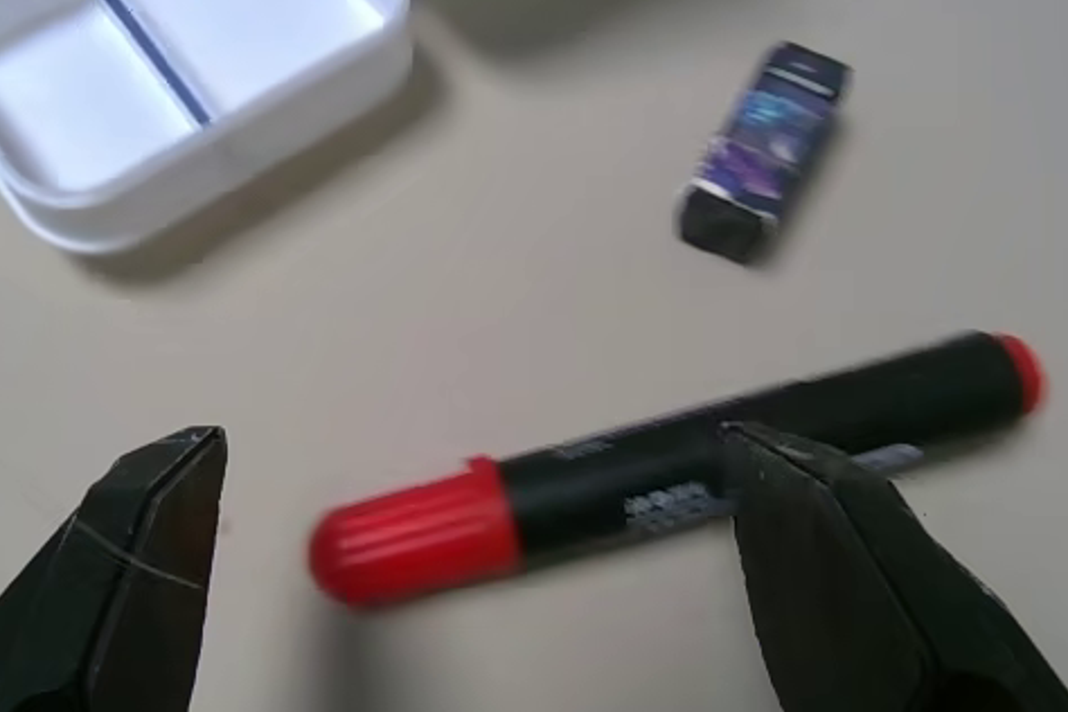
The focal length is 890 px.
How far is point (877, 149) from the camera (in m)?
0.175
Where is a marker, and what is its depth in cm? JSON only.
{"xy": [632, 485], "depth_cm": 14.1}
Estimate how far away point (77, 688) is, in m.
0.073
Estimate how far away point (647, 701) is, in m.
0.141
